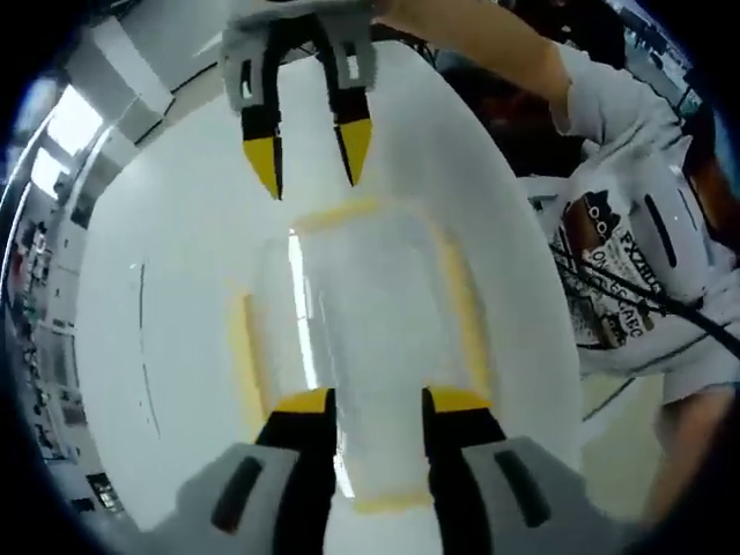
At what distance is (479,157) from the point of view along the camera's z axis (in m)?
0.251

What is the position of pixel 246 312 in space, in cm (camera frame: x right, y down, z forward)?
(-13.7, 3.9, 23.2)

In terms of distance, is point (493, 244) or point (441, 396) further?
point (493, 244)

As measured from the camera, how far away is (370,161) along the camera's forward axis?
0.264 metres

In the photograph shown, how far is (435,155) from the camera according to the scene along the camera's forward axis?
25.7 centimetres

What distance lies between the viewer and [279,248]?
247mm

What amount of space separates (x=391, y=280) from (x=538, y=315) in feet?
0.499

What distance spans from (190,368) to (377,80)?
51.1 cm

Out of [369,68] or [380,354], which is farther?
[380,354]

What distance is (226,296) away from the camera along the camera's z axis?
24.0 centimetres

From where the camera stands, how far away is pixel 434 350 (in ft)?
0.673

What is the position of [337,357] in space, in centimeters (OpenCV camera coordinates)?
(-3.5, 7.4, 21.2)

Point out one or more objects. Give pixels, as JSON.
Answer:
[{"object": "white worktop", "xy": [150, 288]}, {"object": "grey printed shirt", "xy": [630, 266]}]

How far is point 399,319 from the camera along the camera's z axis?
21.5 centimetres

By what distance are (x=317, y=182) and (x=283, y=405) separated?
9.57 inches

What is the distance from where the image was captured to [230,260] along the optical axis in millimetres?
251

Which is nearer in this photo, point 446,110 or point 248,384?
point 248,384

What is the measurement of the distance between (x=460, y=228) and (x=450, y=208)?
2.4 centimetres
